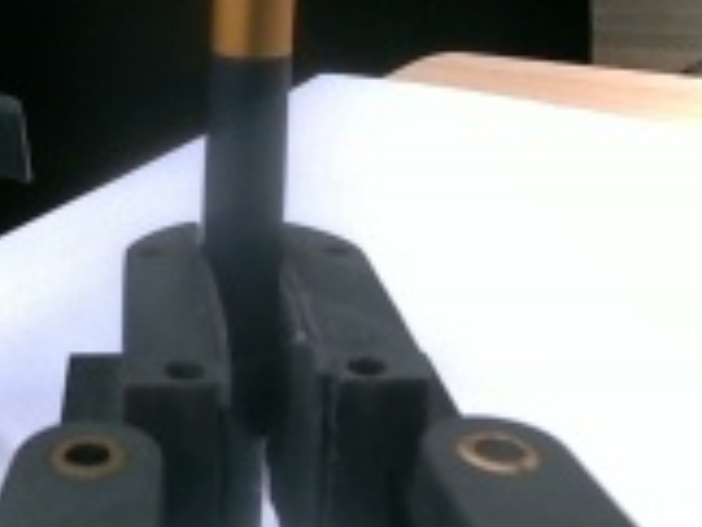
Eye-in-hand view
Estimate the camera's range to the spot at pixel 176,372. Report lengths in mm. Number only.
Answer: 77
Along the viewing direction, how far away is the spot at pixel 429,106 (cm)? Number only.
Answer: 56.9
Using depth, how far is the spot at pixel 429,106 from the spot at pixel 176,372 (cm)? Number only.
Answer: 50.5
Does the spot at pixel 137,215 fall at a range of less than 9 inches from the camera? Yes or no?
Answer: no
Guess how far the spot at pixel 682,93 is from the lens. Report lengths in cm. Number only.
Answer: 56.6
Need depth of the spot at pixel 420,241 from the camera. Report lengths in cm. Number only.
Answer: 43.0
